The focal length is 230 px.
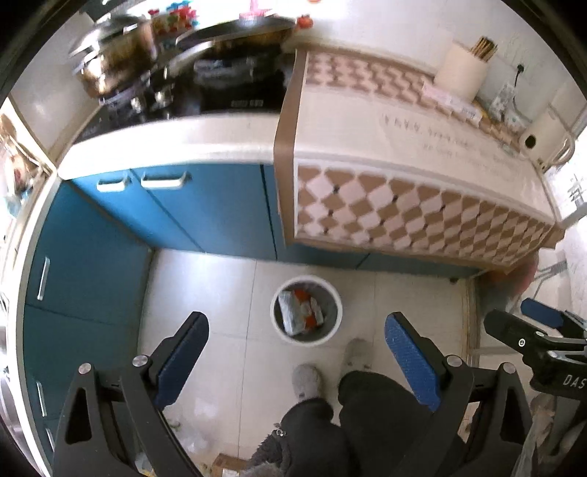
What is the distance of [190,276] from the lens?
1.03 m

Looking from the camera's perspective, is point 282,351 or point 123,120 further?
point 282,351

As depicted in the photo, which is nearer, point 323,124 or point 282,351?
point 323,124

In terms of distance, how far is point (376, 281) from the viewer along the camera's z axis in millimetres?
1048

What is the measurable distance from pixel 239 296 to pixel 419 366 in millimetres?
1004

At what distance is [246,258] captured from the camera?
1.02 metres

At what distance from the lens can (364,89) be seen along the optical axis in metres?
0.43

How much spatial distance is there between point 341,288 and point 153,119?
983 millimetres

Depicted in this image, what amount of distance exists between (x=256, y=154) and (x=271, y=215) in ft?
0.76

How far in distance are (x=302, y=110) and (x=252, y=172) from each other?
0.16 m

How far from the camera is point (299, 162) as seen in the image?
0.36 metres

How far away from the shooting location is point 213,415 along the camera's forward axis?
2.627 feet

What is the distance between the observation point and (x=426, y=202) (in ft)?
1.30

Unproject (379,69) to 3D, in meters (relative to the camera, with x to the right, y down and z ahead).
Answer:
(0.273, -0.567, 0.502)

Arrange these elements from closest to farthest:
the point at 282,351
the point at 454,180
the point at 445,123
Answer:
the point at 454,180 → the point at 445,123 → the point at 282,351

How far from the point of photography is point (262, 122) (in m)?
0.36

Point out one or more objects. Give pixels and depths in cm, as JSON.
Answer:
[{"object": "orange-and-white packet", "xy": [308, 305], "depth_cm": 86.2}, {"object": "white round trash bin", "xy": [336, 306], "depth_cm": 77.8}, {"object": "grey wrapper", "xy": [290, 312], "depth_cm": 76.6}]

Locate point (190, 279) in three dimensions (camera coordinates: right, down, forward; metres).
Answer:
(-0.506, 0.150, 1.028)
